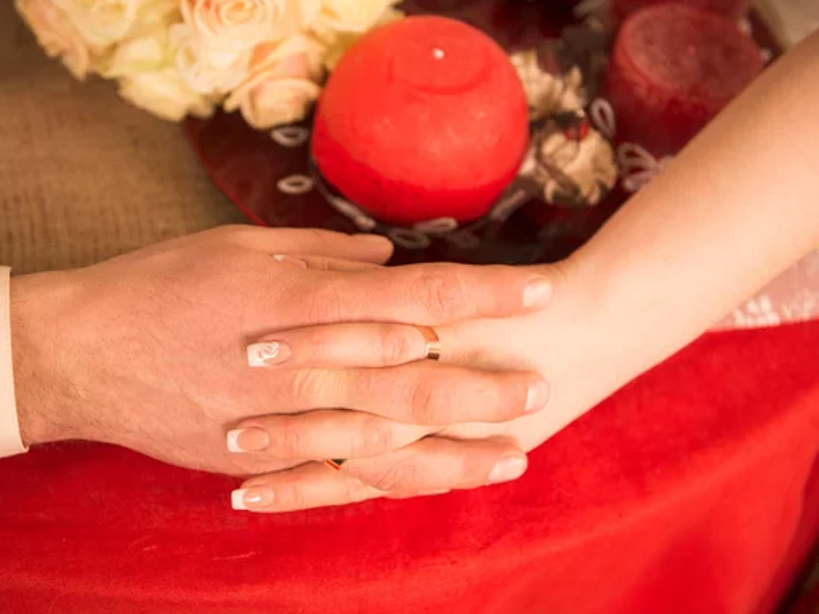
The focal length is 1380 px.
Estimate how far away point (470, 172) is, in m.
0.52
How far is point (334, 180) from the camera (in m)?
0.55
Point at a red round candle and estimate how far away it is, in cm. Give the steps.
Position in the image: (422, 122)
Edges: (316, 162), (521, 85)
Apparent span = √((521 - 316)² + (162 - 85)²) = 219 px
Physical span ≈ 8.3 cm
Distance = focal length × physical span / apparent span = 1380 × 8.3 / 219 = 52.3 cm
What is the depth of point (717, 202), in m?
0.50
